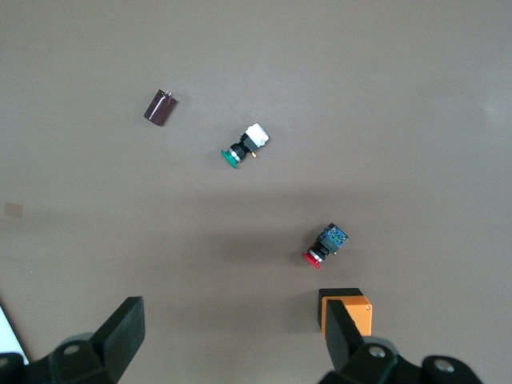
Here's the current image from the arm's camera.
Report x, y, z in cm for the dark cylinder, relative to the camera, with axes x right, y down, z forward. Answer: (-15.5, -13.6, 49.3)
